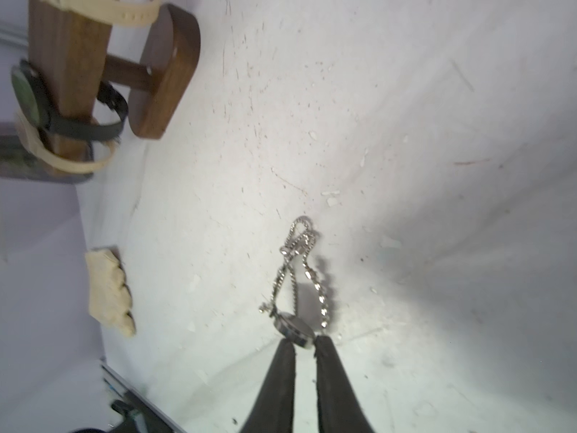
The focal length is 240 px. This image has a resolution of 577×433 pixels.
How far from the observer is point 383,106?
0.11m

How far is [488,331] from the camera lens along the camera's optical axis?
0.296 ft

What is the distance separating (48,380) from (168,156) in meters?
0.63

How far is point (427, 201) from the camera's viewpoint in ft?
0.33

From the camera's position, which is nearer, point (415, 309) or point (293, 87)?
point (415, 309)

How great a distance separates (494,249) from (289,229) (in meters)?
0.10

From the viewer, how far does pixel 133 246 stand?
36.0 cm

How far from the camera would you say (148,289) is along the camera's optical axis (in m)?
0.34

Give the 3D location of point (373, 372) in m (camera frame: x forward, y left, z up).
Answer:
(0.126, -0.045, -0.076)

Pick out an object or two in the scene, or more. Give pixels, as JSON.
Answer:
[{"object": "watch", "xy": [294, 325]}]

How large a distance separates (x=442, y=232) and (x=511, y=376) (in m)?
0.05

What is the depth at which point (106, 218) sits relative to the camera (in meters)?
0.45

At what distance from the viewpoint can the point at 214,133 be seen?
198 mm

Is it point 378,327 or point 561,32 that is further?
point 378,327

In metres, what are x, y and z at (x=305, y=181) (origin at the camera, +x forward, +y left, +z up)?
(0.142, -0.010, 0.019)

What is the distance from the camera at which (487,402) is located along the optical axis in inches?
3.66

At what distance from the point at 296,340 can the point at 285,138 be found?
107 millimetres
